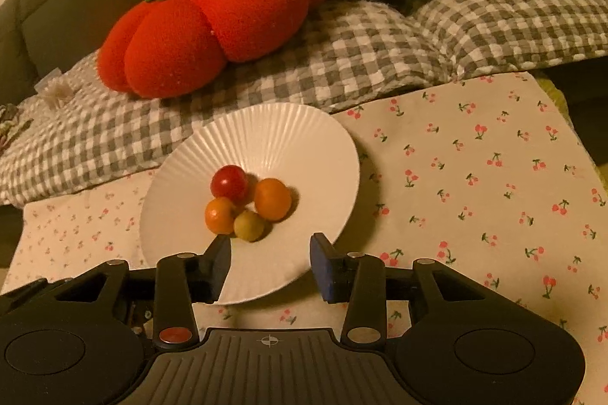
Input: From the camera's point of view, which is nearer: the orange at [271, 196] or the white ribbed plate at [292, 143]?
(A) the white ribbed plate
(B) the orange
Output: B
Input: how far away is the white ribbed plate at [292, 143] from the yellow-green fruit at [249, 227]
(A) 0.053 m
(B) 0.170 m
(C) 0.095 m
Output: C
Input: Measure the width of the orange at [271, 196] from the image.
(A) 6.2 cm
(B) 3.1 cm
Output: B
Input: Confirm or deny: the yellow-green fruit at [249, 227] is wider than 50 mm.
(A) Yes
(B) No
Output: B
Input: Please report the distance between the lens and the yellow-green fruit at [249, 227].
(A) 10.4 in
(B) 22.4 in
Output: A
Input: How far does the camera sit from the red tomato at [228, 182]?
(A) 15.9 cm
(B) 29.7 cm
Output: B
